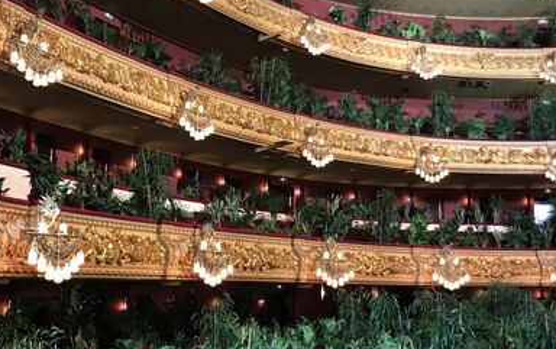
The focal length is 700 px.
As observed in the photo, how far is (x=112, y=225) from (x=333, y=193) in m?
13.6

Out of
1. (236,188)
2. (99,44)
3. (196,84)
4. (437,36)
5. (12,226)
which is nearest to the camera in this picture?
(12,226)

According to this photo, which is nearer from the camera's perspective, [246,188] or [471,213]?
[246,188]

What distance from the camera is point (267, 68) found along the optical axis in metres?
20.2

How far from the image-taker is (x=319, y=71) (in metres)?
24.3

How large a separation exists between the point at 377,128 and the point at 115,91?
11654 millimetres

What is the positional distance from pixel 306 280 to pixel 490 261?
27.5ft

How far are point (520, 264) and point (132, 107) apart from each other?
50.1ft

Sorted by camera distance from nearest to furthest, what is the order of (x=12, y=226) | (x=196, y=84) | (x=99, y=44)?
(x=12, y=226)
(x=99, y=44)
(x=196, y=84)

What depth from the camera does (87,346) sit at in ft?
42.2

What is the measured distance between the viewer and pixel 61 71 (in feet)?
40.8

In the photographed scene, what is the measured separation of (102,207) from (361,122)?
1237 cm

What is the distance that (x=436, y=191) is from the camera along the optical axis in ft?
90.8

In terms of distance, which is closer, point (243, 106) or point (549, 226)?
point (243, 106)

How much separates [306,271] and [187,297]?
364cm

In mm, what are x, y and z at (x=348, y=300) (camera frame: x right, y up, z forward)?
(1798, -3229, 17937)

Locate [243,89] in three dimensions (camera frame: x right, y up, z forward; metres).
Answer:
(-1.08, 2.71, 22.09)

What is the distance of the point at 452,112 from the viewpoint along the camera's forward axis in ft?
85.2

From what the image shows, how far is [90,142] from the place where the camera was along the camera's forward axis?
17059 mm

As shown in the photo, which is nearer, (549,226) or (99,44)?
(99,44)

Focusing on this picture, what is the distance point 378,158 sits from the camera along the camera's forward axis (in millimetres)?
22899

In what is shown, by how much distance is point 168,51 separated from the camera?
20462 millimetres

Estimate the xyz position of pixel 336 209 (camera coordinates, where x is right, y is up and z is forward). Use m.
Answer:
(1.79, -1.06, 21.33)
